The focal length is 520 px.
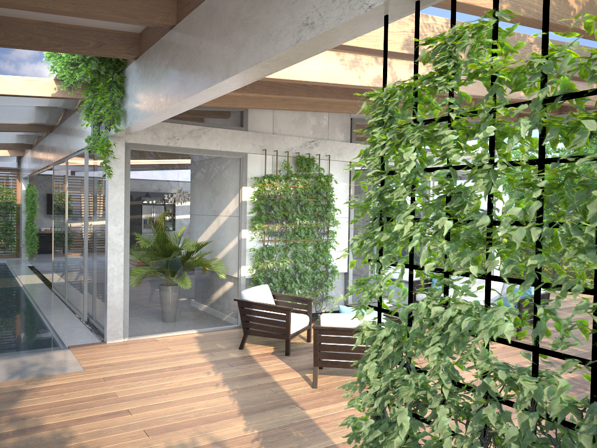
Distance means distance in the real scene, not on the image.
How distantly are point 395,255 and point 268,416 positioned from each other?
2.73 m

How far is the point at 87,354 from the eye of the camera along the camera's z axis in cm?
627

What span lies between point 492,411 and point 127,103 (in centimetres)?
525

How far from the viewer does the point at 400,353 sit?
2333 mm

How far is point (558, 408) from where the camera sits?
65.8 inches

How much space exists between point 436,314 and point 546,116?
0.84 meters

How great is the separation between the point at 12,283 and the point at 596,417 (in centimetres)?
1350

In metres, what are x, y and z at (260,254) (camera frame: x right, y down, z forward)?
(-0.58, 0.46, 7.84)

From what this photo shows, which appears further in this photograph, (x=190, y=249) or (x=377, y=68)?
(x=190, y=249)

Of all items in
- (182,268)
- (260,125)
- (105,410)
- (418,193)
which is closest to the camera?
(418,193)

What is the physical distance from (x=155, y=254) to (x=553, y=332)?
6084mm

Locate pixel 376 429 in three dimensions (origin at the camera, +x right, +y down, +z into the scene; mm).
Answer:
(338, 890, 2245)

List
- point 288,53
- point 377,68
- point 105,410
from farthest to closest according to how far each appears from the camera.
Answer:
point 377,68, point 105,410, point 288,53

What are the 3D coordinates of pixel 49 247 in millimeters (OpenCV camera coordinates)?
(-9484, 876, 19675)

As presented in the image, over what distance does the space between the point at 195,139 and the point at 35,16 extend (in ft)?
9.06

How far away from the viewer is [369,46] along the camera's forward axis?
446cm

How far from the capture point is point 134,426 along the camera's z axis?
4236 mm

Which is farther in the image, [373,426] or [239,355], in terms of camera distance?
[239,355]

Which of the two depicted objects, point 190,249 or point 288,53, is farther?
point 190,249

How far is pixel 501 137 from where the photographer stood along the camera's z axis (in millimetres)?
1899

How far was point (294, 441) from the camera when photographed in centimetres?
400

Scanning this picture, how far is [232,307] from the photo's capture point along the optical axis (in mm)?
7825

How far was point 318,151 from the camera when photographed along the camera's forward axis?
852cm
